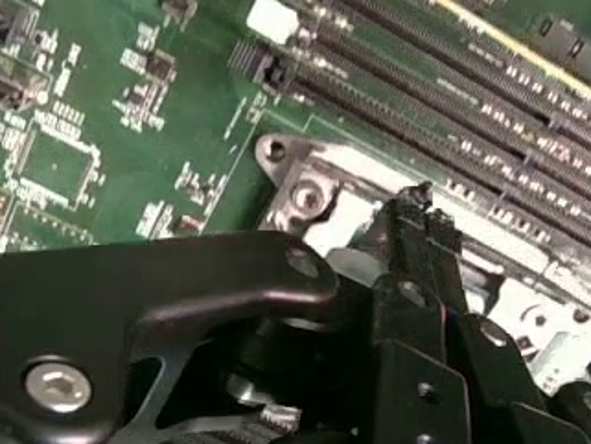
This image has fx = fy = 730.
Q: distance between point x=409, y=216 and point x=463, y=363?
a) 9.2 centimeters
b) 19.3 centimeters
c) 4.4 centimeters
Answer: c) 4.4 centimeters
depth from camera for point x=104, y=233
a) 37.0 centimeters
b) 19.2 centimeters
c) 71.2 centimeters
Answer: b) 19.2 centimeters
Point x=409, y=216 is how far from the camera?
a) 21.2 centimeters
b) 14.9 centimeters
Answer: b) 14.9 centimeters
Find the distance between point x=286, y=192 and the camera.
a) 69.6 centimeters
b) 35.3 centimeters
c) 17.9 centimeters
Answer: c) 17.9 centimeters
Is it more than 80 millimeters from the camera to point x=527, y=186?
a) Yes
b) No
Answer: a) Yes
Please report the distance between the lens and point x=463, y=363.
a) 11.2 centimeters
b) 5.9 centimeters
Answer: a) 11.2 centimeters
